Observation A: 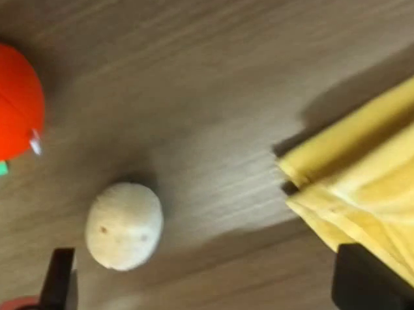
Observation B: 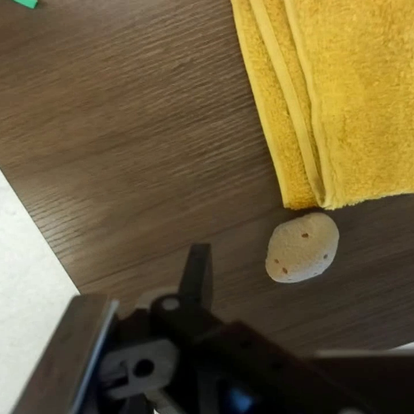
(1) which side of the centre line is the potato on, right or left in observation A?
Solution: left
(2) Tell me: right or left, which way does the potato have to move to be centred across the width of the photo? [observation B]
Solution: left
